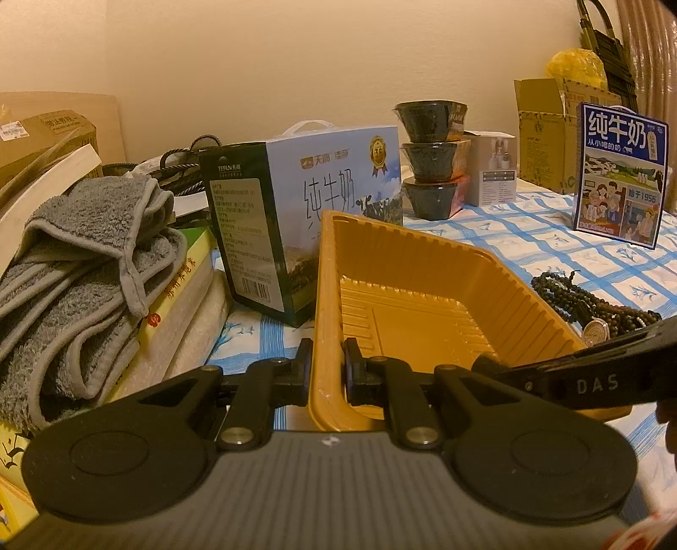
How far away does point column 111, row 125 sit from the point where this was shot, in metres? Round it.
0.95 metres or so.
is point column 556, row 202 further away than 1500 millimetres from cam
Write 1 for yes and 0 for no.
0
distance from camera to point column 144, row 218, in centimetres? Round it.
Its depth is about 23 centimetres.
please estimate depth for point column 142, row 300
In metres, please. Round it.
I'd say 0.18 metres.
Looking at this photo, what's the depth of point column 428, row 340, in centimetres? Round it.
It's about 27 centimetres away.
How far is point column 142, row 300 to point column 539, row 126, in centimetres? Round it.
My estimate is 121 centimetres.
